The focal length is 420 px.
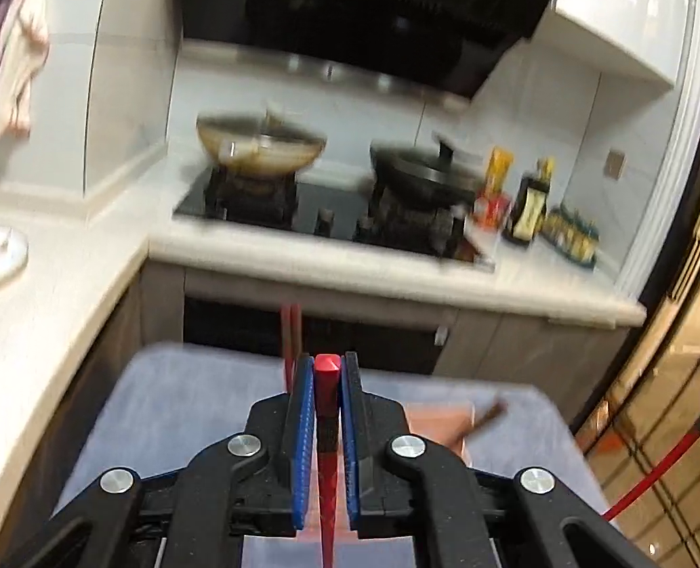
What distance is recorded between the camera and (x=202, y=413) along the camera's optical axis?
1.619ft

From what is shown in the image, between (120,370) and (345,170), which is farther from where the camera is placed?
(345,170)

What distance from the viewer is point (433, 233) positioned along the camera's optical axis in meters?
1.076

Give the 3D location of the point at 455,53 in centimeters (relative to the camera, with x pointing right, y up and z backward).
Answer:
(30.7, 64.1, -102.0)

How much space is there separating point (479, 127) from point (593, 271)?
61.4 cm

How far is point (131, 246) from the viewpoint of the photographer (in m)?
0.670

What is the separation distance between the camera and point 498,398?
0.646 meters

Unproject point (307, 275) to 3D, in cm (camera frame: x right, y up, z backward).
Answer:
(-8.2, 1.6, -80.2)

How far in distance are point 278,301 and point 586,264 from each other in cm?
99.2

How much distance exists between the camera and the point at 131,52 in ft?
2.311

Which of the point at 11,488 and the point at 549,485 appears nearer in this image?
the point at 549,485

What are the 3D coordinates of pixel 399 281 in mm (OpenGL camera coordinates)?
(100, 4, -837)

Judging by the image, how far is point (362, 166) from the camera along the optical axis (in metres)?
1.306

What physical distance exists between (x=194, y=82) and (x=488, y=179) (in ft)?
3.324

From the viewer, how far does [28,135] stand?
58.3 cm

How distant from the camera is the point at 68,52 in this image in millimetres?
528

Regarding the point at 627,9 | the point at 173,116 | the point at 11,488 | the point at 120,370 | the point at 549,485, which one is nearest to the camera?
the point at 549,485

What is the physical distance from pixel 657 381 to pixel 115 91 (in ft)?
10.095

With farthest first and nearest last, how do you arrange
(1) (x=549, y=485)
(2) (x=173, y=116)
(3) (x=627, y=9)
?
(2) (x=173, y=116)
(3) (x=627, y=9)
(1) (x=549, y=485)

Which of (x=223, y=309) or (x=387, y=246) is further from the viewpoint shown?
(x=387, y=246)

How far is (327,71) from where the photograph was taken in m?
1.093

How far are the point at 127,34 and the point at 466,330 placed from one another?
99.3cm

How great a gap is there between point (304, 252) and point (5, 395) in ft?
1.958
